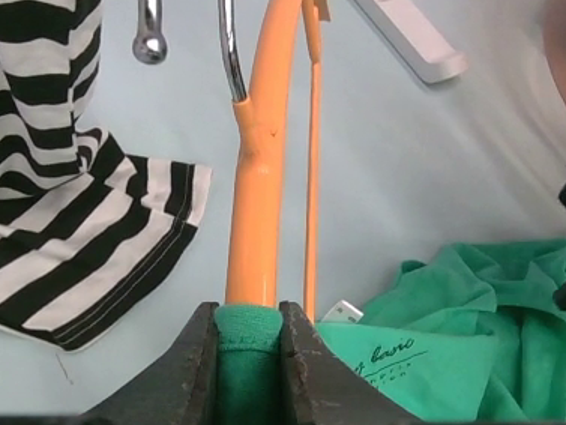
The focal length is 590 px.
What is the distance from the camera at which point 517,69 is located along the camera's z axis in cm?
51.0

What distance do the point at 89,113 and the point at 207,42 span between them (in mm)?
120

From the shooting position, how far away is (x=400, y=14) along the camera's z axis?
512 millimetres

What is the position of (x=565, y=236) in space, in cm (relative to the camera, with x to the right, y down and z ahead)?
(20.5, 1.8, 43.3)

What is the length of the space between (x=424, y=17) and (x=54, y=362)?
15.78 inches

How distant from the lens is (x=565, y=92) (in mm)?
464

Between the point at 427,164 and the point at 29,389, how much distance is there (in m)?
0.33

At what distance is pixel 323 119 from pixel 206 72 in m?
0.11

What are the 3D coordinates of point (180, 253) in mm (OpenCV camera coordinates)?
(-73, 29, 413)

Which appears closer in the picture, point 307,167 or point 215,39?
point 307,167

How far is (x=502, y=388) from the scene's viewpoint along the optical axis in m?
0.32

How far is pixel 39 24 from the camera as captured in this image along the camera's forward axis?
25.0 cm

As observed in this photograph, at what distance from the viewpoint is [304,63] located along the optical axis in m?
0.51

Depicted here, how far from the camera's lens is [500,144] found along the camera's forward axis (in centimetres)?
47.3

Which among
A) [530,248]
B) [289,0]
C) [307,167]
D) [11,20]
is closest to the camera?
[289,0]

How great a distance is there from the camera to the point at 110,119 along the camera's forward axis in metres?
0.47

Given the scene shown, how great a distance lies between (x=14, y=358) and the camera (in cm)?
37.7

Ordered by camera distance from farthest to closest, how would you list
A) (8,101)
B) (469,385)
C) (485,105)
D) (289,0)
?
(485,105) → (8,101) → (469,385) → (289,0)

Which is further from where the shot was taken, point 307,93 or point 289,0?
point 307,93

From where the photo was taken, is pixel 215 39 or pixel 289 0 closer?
pixel 289 0

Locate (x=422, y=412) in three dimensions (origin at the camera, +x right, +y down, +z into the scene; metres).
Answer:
(0.067, 0.096, 0.279)

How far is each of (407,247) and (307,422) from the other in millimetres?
363

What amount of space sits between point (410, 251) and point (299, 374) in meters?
0.34
